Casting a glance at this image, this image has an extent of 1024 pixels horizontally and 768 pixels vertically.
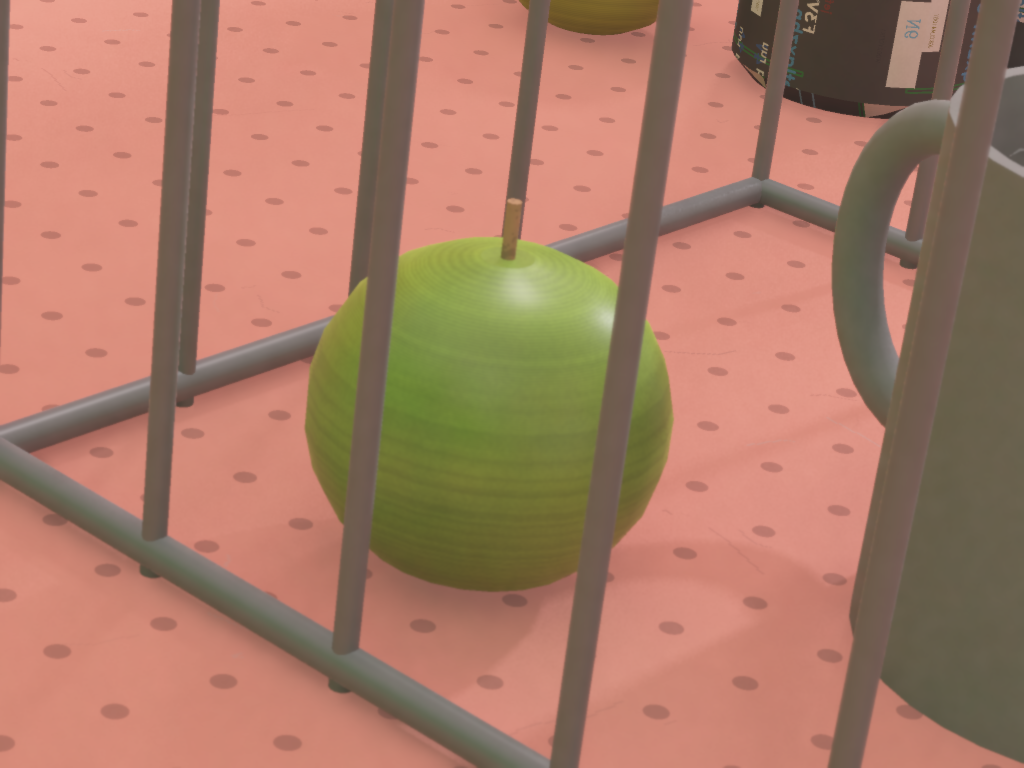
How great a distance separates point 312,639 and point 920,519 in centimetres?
10.1

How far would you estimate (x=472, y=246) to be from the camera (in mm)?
420

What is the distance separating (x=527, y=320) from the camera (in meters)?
0.402

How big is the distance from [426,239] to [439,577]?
0.173m

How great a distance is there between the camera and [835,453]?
1.630 feet

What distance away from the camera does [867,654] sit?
0.323m

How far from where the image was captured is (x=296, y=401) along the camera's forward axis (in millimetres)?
490

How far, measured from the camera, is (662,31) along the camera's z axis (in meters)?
0.319

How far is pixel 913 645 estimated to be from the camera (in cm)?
41.0

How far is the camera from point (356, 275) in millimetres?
509

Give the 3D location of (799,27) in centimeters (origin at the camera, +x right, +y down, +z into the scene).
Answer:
(8.0, -9.9, 68.4)

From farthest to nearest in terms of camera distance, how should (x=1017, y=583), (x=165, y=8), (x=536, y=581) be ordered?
(x=165, y=8) → (x=536, y=581) → (x=1017, y=583)

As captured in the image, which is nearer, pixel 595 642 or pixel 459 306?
pixel 595 642

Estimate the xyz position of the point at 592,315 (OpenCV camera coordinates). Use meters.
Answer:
(0.013, -0.011, 0.409)

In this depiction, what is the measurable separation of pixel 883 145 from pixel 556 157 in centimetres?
19.3

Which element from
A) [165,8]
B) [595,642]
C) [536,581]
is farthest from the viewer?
[165,8]

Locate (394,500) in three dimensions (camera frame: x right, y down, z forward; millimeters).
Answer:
(-19, 19, 404)

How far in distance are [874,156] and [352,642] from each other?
13.8 centimetres

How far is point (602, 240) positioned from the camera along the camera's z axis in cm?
57.0

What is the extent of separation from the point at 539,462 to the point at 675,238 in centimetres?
20.3

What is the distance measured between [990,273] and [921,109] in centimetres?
7.0

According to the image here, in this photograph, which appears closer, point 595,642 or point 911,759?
point 595,642
